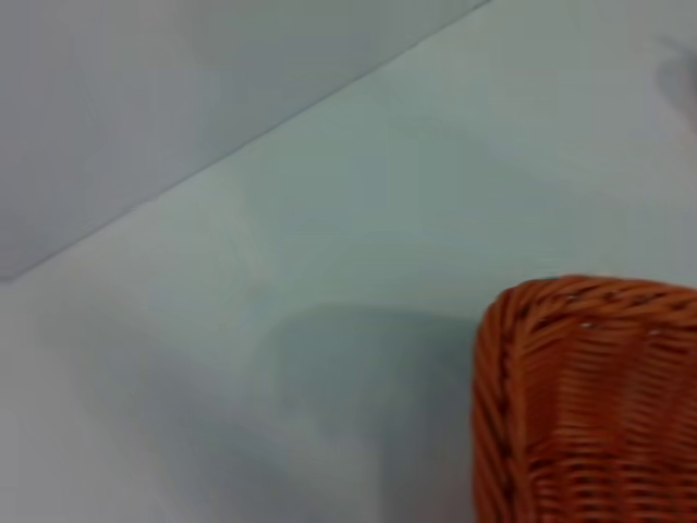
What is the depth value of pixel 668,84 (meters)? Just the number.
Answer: 0.427
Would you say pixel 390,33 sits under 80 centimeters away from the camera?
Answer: Yep.
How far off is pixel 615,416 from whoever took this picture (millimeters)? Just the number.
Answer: 272
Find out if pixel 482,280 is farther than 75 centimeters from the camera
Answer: Nope.
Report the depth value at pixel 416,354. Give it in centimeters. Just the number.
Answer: 30.1
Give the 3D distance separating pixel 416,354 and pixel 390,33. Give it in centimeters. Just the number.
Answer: 19.4
